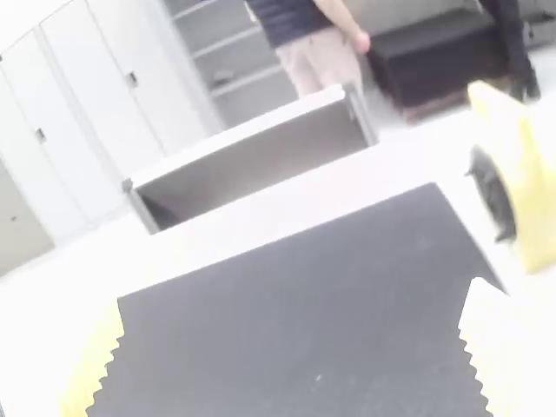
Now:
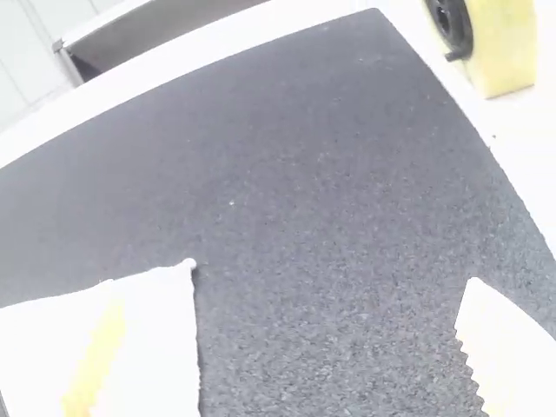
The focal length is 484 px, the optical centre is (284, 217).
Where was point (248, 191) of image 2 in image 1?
[324, 371]
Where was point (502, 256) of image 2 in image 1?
out of view
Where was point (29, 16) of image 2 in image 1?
[88, 131]
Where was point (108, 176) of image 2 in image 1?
[195, 342]
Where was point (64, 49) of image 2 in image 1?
[134, 189]
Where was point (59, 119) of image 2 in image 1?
[137, 269]
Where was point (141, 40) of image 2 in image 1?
[210, 187]
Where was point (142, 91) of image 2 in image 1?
[221, 256]
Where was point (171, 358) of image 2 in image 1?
out of view
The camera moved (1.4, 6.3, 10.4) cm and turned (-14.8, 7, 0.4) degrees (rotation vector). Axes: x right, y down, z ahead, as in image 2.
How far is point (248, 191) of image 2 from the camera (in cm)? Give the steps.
In image 1: (324, 371)
Lens distortion: too large to triangulate
Estimated depth ~ 47.7 cm
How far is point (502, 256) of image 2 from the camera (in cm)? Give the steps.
In image 1: out of view, so can't triangulate
Estimated depth ~ 32.5 cm
